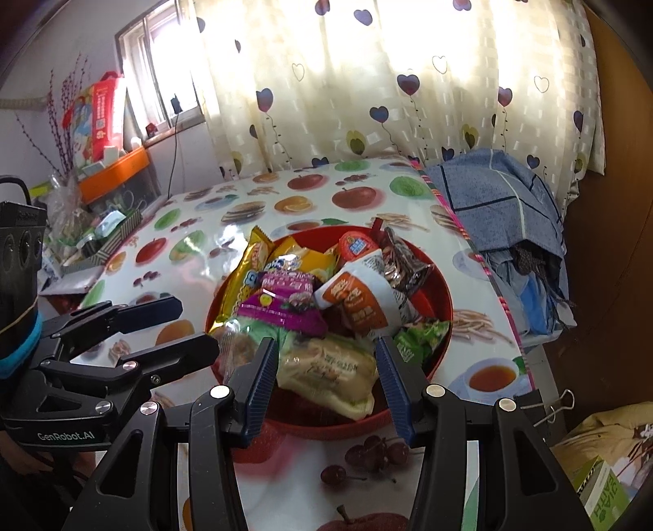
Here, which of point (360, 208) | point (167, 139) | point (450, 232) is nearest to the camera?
point (450, 232)

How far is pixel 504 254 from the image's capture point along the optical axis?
0.45 metres

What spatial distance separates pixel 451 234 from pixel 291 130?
47.8cm

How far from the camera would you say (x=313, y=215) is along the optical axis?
419 millimetres

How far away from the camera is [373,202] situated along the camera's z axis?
418 millimetres

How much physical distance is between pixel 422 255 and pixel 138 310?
0.25 metres

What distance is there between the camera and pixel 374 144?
59.0cm

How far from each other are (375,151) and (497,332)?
0.56 m

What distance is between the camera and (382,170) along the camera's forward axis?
511 millimetres

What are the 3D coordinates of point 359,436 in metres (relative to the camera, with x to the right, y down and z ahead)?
(0.027, 0.125, 0.169)

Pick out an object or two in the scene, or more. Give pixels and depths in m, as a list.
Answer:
- pale yellow-green pack (327, 373): 0.149 m
- blue checked cloth (498, 196): 0.444 m
- orange-white pack (359, 298): 0.182 m
- red bowl (443, 302): 0.199 m

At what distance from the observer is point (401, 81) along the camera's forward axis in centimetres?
49.3

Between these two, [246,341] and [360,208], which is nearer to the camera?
[246,341]

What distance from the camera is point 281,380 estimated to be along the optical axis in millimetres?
146

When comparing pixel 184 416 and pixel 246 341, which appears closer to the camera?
pixel 184 416

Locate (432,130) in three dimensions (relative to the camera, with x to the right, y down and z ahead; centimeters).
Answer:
(29.3, -40.6, 56.3)

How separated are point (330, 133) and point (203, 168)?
1.436 feet

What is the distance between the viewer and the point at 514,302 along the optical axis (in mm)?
409
